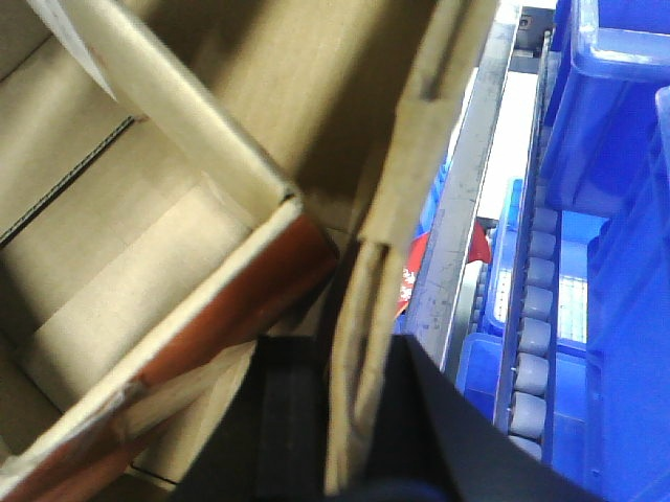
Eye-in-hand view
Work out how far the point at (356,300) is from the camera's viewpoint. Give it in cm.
8.6 cm

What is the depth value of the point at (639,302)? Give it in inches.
13.8 in

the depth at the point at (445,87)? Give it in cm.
9.2 cm

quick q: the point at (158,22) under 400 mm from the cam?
Yep

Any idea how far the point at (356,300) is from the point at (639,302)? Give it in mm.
333 mm

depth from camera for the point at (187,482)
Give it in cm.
7.0 cm

